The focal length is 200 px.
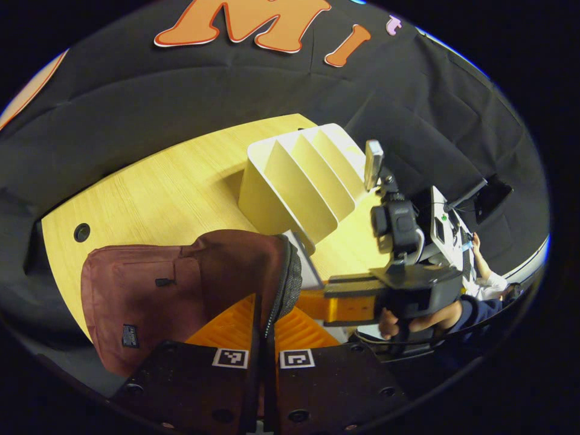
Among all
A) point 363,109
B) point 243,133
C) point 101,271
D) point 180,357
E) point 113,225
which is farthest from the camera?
point 363,109

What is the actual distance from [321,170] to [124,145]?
19.73 inches

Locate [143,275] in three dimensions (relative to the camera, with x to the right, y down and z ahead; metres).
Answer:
(-0.262, 0.121, 0.262)

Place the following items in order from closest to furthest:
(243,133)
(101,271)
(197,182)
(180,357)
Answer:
1. (180,357)
2. (101,271)
3. (197,182)
4. (243,133)

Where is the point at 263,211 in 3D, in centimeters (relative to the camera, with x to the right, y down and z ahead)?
(-5.7, -1.5, 40.9)

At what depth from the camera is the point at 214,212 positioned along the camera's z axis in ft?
1.48

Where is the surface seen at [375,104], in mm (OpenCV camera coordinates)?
(543, -753, 883)

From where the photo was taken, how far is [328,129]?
0.51 meters

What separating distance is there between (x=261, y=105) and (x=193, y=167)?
1.185ft

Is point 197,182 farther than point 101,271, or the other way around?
point 197,182

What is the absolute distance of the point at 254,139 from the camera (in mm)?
651

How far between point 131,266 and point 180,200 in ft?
0.77

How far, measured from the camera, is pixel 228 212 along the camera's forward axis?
46.6cm

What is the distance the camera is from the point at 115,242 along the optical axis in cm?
30.9

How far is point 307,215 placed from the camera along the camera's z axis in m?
0.45

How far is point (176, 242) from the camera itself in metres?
0.38

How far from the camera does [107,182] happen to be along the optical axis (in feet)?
1.18

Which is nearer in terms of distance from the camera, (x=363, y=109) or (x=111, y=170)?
(x=111, y=170)

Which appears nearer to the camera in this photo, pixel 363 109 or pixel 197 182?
pixel 197 182

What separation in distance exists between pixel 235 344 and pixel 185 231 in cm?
39.2

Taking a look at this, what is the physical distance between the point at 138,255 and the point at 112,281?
0.08 metres

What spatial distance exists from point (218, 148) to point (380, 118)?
96.6 cm

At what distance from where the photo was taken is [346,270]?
50.9 centimetres
